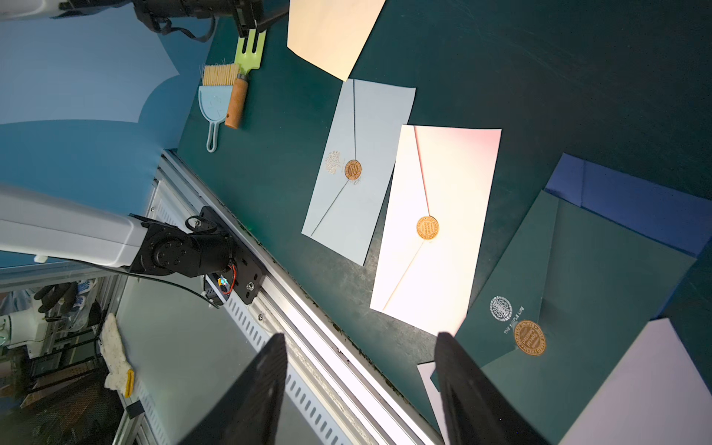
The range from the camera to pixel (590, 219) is 22.5 centimeters.
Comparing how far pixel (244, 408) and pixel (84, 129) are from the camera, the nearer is pixel (244, 408).
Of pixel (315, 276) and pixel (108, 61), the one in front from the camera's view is pixel (315, 276).
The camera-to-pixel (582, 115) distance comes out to 23.0 centimeters.
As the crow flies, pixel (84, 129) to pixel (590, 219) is 79.2 centimeters.
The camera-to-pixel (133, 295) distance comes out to 63.7 centimeters.
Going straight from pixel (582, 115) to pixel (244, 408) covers 31.7 centimeters.
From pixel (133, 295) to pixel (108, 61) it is 50.7 centimeters.
